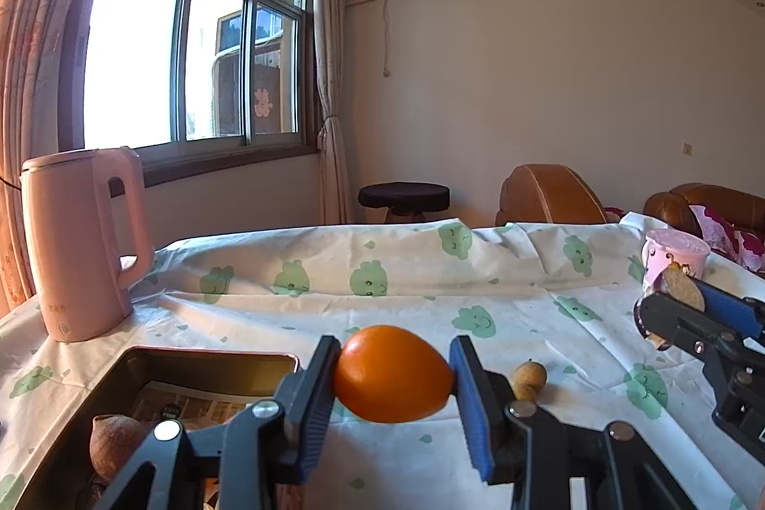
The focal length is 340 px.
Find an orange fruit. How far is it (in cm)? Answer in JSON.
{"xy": [390, 376], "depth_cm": 9.8}
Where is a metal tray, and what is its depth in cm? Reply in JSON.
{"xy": [119, 386], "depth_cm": 17.6}
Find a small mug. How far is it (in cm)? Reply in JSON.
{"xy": [667, 246], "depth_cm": 32.4}
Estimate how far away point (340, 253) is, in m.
0.409
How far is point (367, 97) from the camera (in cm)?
239.2
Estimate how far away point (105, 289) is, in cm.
29.0
